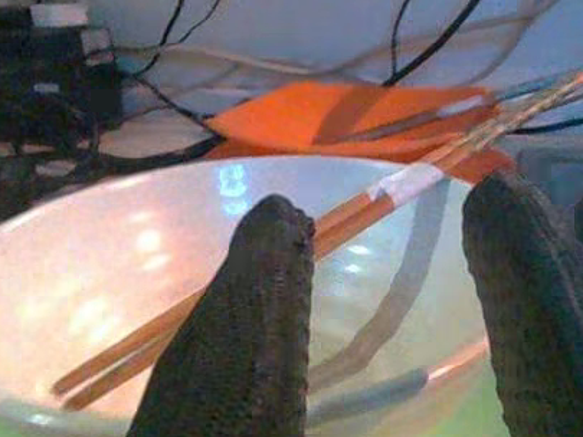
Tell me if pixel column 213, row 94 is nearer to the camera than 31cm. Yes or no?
No.
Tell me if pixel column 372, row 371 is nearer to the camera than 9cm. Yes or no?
No.
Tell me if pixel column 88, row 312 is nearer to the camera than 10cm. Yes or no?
No.
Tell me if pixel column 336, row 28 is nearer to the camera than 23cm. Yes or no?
No.
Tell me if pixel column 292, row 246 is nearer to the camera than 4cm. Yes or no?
No.
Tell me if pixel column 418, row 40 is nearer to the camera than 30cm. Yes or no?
No.
